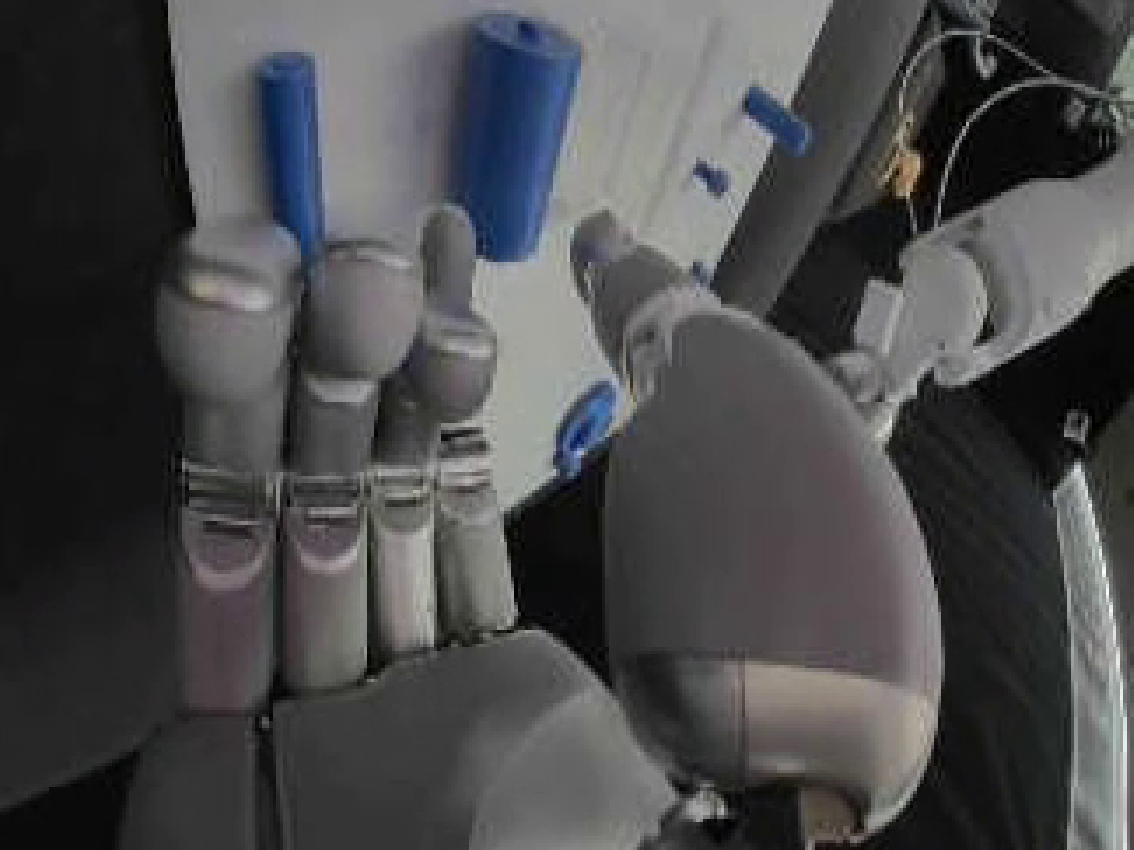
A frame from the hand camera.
> Does the cylinder surpass 20 mm in width? Write 1 for yes and 0 for no.
1
> Depth reading at the cylinder?
128 mm
